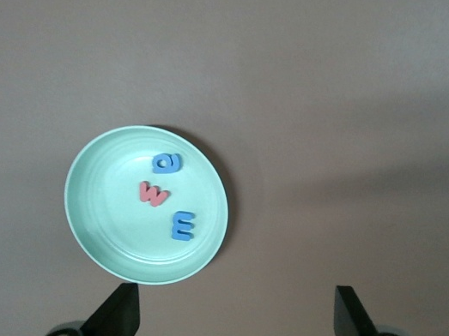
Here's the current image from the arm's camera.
Query: my fingertips and the green plate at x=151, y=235: how far apart?
[A] 18.9 centimeters [B] 29.1 centimeters
Result: B
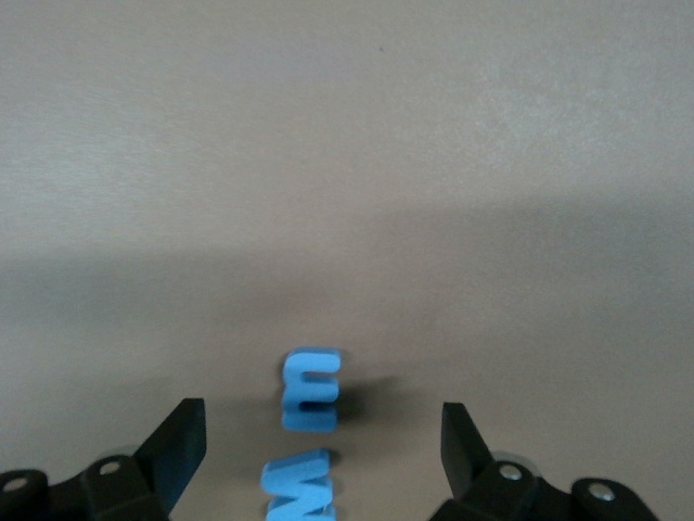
Query: my fingertips and the blue letter at x=309, y=396: how far apart?
[A] 0.9 centimeters [B] 1.9 centimeters [C] 4.1 centimeters
Result: B
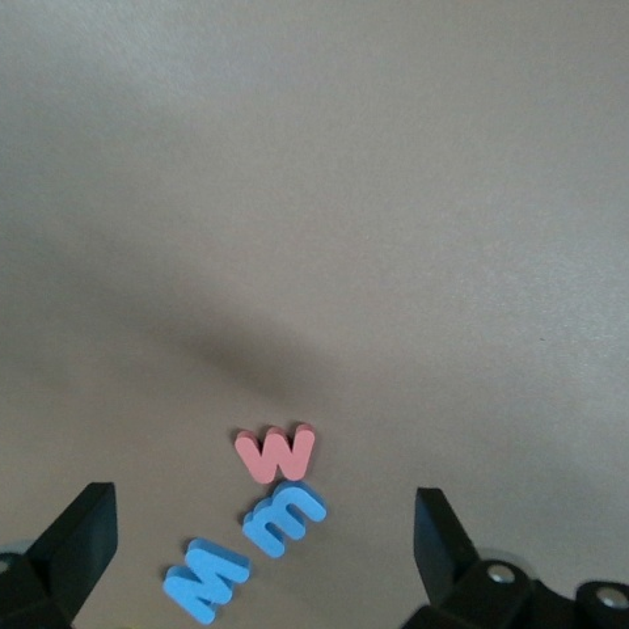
Query: my fingertips and the blue letter at x=273, y=511: how far apart?
[A] 5.0 centimeters [B] 7.7 centimeters [C] 3.2 centimeters [D] 2.1 centimeters
Result: B
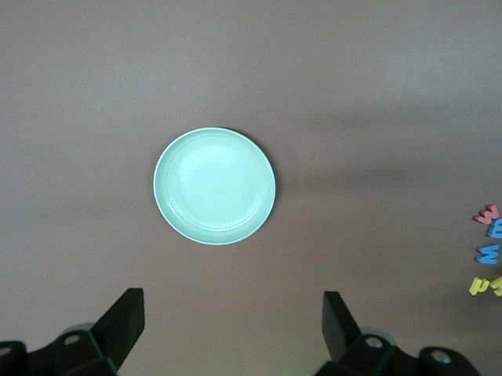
Query: my fingertips and the green plate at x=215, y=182: how far apart?
[A] 16.9 centimeters [B] 36.3 centimeters
Result: B
